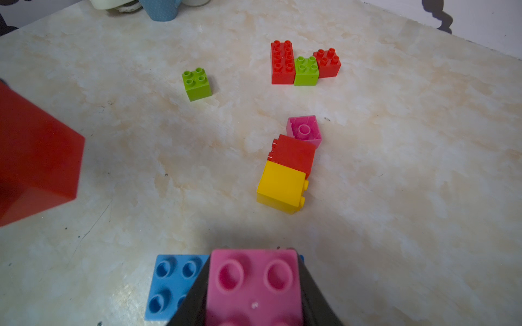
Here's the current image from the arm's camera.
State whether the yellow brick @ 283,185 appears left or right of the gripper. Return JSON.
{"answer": "right"}

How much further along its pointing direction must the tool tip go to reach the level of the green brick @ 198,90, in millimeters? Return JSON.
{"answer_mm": 191}

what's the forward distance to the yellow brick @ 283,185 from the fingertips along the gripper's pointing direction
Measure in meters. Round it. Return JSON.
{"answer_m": 0.08}

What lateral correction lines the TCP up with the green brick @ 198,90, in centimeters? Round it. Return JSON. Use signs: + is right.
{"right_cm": -8}

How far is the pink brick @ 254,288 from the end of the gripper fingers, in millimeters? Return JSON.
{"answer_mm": 31}

